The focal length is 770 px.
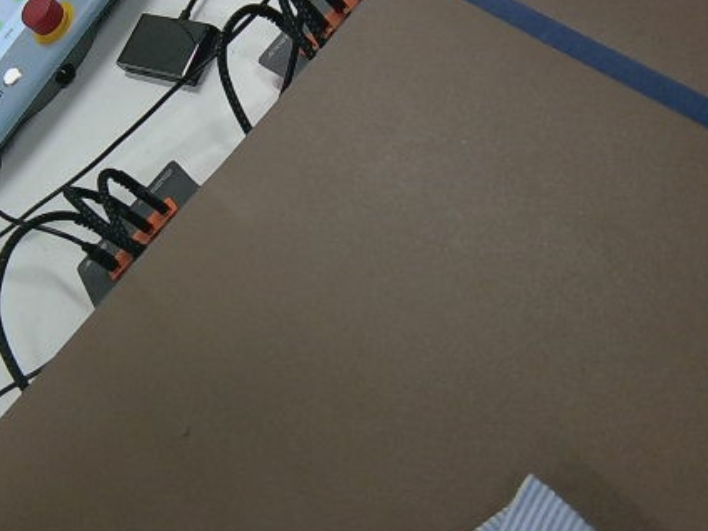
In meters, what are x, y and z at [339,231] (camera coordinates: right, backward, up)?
(-0.006, -0.313, 0.014)

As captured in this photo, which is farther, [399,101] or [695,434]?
[399,101]

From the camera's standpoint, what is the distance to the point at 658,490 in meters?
0.242

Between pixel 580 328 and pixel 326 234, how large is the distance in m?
0.104

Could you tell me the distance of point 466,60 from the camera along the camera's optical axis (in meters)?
0.318

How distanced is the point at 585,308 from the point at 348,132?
12.2 centimetres

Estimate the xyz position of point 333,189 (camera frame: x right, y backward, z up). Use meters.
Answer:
(-0.009, -0.321, 0.032)

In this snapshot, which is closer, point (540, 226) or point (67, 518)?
point (540, 226)

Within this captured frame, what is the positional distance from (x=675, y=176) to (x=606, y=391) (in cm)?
7.8

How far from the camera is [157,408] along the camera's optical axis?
317 mm

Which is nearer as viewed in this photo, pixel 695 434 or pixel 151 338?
pixel 695 434

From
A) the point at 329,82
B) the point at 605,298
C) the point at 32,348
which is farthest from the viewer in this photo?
the point at 32,348

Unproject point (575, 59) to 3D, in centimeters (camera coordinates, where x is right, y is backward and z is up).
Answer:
(8.5, -30.1, 8.0)

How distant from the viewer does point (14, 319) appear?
0.507 meters

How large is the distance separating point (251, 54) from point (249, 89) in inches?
1.07

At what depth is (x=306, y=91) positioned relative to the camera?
13.57 inches

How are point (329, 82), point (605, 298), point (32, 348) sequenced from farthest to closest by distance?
point (32, 348) > point (329, 82) > point (605, 298)

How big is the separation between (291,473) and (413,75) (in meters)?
0.168

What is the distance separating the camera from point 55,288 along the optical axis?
1.649 feet

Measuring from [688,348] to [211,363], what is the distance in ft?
0.572

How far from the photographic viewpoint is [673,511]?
0.239 m

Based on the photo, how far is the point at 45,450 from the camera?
1.082 feet

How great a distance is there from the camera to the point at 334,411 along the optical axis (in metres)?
0.289
